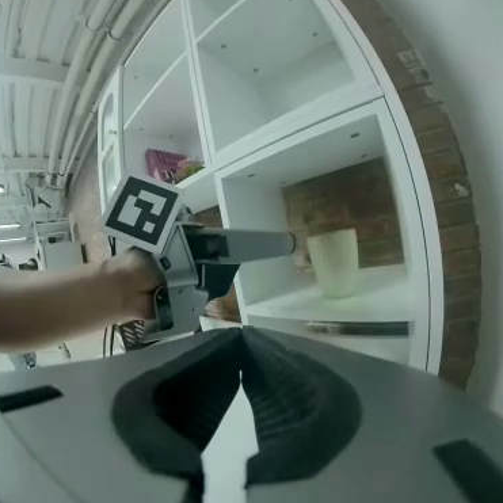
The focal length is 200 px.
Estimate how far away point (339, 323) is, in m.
0.53
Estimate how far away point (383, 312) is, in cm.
20.9
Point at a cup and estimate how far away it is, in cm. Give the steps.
Position in the image: (334, 260)
Edge pixels: (313, 269), (359, 260)
Apparent size = √((359 - 313)² + (269 - 260)²) = 47 px
Actual size ≈ 6.9 cm
Depth = focal length × actual size / apparent size = 200 × 6.9 / 47 = 29.4 cm
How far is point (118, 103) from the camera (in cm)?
61.6
